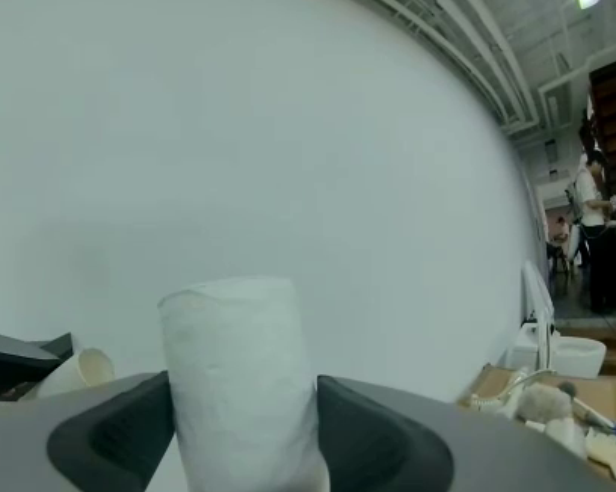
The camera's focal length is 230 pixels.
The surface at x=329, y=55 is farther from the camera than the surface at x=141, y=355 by 356 millimeters.
